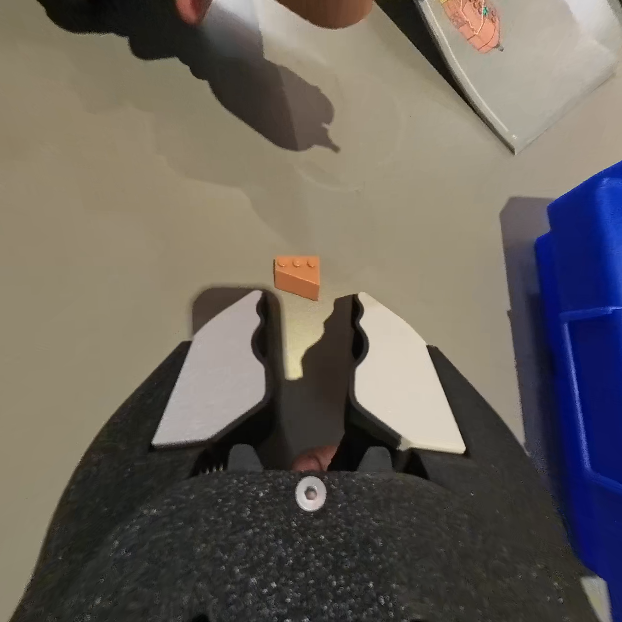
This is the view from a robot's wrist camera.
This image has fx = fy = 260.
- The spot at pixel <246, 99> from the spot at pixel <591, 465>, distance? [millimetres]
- 272 millimeters
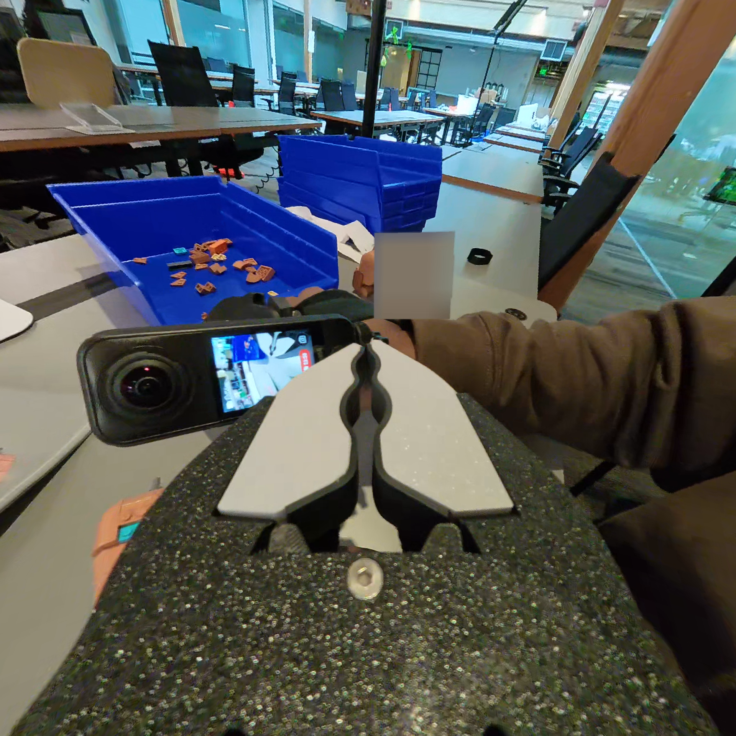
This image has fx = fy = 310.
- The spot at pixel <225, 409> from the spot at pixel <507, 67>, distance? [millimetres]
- 7252 millimeters
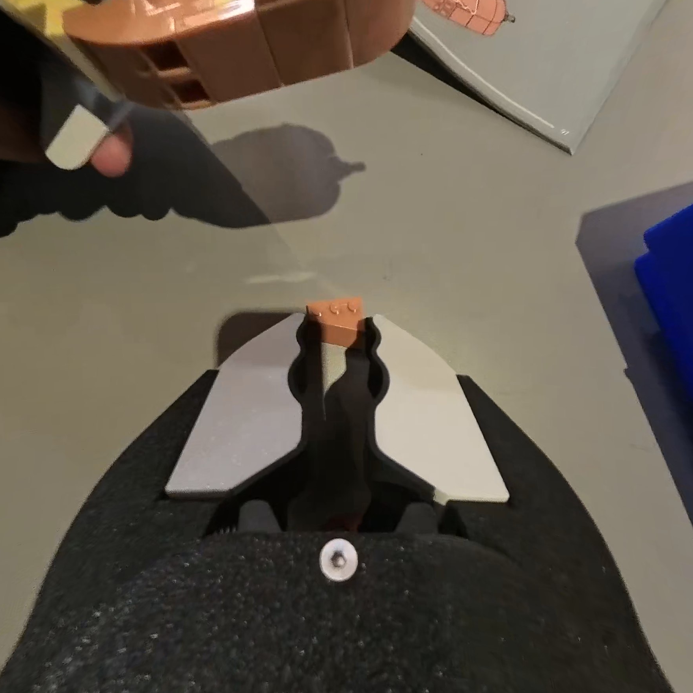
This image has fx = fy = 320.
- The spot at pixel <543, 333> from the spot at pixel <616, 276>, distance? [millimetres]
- 48 millimeters
